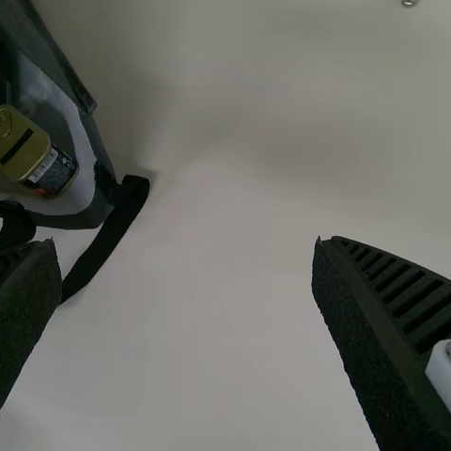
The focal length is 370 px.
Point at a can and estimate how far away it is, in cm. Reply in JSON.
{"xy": [21, 150], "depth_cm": 34.9}
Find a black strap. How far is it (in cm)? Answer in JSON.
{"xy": [128, 196], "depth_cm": 34.9}
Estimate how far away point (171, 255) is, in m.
0.33
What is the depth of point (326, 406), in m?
0.27
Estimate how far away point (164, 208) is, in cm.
34.8
